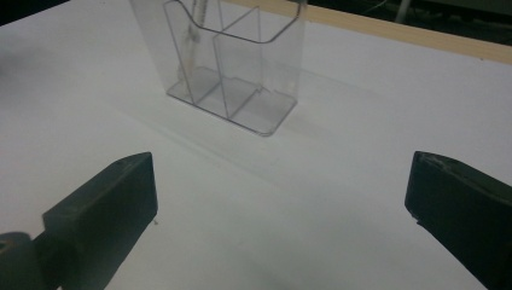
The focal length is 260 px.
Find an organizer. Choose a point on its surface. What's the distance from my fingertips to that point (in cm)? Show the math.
Where the fingertips would meet: at (276, 159), depth ~ 11.2 cm
Organizer: at (233, 39), depth ~ 16.8 cm
Forward = object depth - fingertip depth = 16.8 - 11.2 = 5.6 cm
Right of the fingertips ~ -2.3 cm
Down from the fingertips ~ -7.4 cm
Straight-line distance = sqrt(forward**2 + right**2 + down**2) = sqrt(5.6**2 + (-2.3)**2 + (-7.4)**2) = 9.6 cm
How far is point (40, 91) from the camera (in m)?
0.291
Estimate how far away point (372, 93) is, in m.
0.255
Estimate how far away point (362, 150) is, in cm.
21.1
